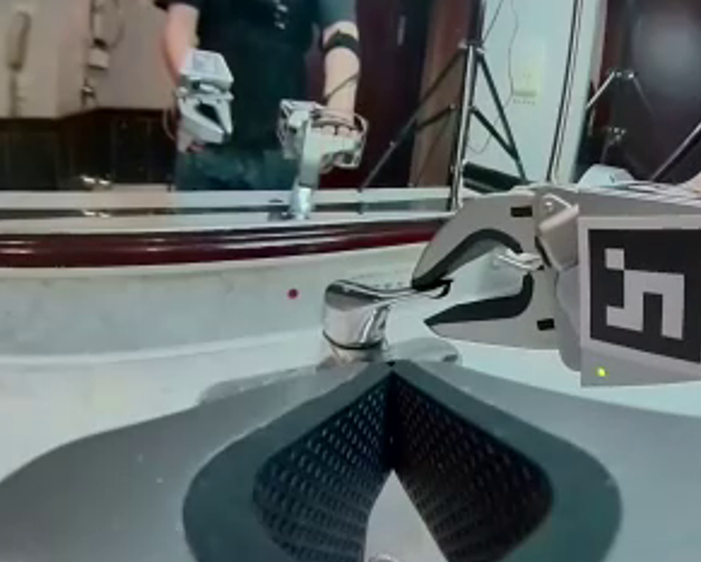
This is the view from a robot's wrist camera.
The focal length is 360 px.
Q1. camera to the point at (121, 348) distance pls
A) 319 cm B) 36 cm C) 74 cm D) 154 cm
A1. B) 36 cm

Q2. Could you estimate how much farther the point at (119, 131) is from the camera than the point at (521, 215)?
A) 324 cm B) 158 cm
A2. B) 158 cm

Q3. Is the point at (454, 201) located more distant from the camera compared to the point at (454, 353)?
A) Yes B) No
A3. A) Yes

